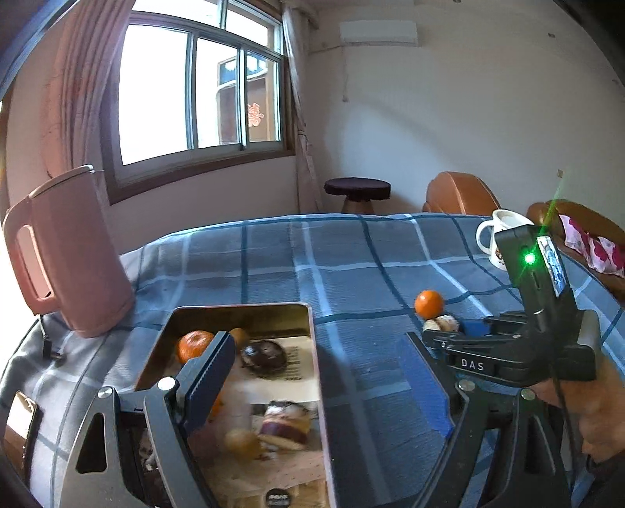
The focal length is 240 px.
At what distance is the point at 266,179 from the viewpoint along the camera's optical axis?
1.898m

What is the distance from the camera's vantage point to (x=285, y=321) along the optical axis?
243mm

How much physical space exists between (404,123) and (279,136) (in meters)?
1.271

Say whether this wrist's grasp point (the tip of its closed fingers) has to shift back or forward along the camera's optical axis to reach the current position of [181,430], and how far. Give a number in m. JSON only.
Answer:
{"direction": "back", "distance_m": 0.074}

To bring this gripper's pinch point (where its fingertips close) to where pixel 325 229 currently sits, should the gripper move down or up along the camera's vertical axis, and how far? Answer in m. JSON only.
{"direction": "up", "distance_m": 0.102}

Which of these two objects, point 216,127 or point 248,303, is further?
point 216,127

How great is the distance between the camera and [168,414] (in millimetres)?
57

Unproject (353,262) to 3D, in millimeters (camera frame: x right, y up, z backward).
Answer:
(60, 12, -373)

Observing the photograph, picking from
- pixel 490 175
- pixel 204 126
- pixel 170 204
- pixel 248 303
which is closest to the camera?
pixel 248 303

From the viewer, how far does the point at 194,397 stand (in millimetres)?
71

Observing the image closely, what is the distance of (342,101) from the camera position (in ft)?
6.851

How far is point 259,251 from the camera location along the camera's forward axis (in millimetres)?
374

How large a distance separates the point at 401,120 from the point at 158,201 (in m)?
2.268

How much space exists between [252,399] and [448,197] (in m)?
1.571

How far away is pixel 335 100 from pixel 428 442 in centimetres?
276.7

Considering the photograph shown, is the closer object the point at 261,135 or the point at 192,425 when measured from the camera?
the point at 192,425

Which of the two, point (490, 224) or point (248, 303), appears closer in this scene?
point (248, 303)

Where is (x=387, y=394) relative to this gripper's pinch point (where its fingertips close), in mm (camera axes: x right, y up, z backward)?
(64, -75, -55)

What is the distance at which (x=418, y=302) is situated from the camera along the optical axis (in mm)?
269

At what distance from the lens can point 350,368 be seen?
214 millimetres

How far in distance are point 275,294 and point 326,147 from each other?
251.3cm

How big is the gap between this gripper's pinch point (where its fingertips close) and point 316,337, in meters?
0.130

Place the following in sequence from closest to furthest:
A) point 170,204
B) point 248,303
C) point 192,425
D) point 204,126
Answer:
1. point 192,425
2. point 248,303
3. point 170,204
4. point 204,126

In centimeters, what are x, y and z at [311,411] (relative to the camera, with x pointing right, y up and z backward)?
(-0.3, -11.7, -17.4)

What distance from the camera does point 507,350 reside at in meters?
0.118

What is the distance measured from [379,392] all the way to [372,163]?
254.3 centimetres

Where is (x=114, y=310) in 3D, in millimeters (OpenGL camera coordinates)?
(-292, -59, -256)
